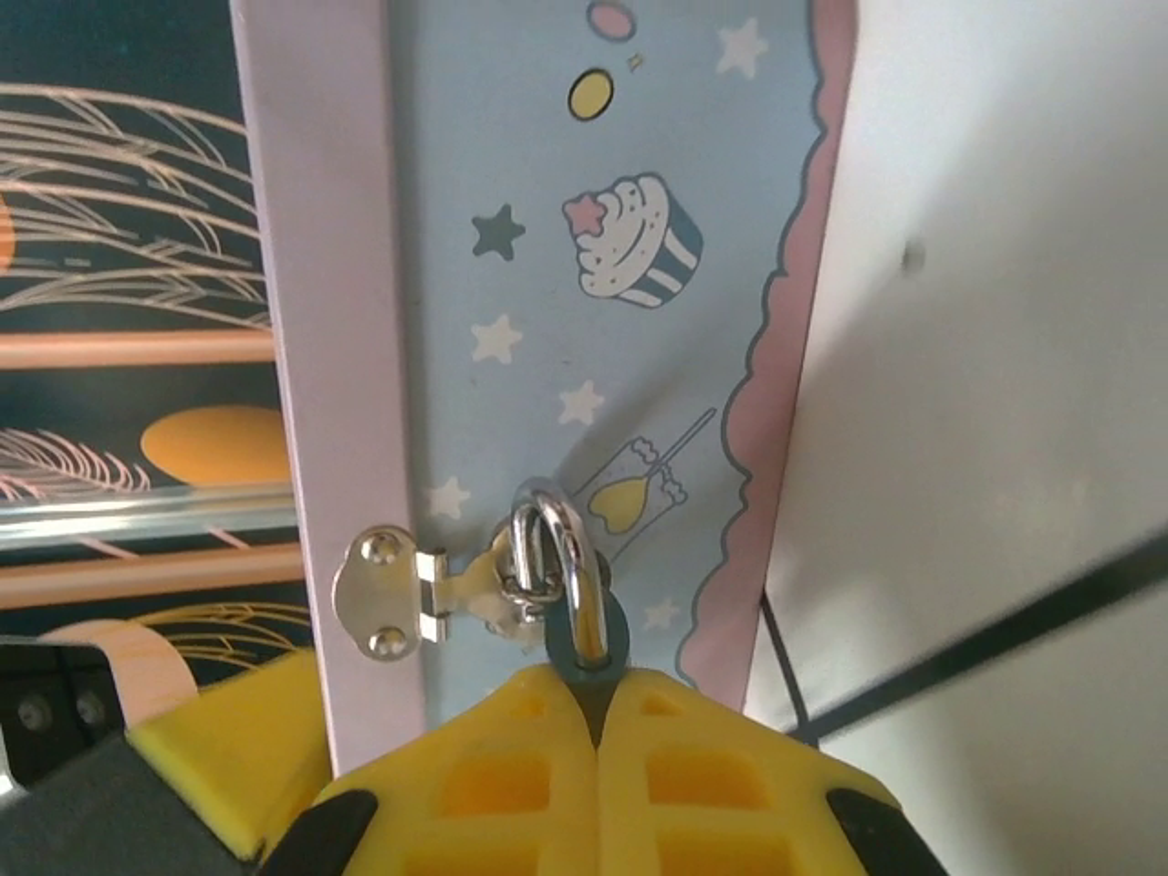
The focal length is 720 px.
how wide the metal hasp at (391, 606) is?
1.7 centimetres
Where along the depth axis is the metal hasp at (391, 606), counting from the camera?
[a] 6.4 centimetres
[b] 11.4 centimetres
b
